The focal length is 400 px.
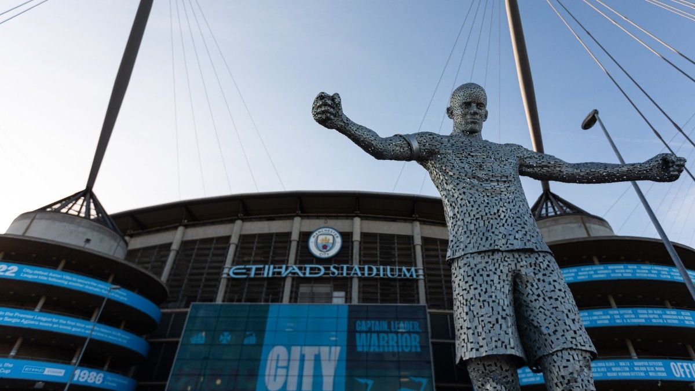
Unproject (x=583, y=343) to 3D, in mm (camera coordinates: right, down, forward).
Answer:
(1264, 794, 2164)

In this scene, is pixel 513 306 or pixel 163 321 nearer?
pixel 513 306

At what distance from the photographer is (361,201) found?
2939 cm

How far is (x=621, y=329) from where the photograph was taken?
62.1 feet

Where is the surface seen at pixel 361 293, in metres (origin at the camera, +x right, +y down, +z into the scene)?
(0.85, 6.17, 25.30)

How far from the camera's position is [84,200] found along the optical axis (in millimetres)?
27312

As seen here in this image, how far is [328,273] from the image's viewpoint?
25.8m

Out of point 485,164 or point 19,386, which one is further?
point 19,386

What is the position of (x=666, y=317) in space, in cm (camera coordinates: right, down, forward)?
(1471, 561, 1864)

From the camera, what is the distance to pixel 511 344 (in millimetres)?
2148

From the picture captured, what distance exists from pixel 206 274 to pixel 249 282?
319 cm

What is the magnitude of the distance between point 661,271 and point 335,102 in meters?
23.8

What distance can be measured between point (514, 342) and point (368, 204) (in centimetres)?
2735

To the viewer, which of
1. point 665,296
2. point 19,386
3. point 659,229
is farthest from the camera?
point 665,296

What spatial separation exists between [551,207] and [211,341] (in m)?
23.5

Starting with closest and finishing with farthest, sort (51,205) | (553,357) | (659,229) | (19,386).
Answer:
(553,357)
(659,229)
(19,386)
(51,205)

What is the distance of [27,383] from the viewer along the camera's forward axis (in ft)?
58.2

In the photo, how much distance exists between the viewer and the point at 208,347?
838 inches

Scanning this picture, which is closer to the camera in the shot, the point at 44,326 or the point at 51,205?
the point at 44,326

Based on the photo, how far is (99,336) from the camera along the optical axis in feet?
65.3

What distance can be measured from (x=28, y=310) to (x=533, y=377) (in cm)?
2293

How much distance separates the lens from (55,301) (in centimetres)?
2147

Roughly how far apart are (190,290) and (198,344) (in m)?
5.87
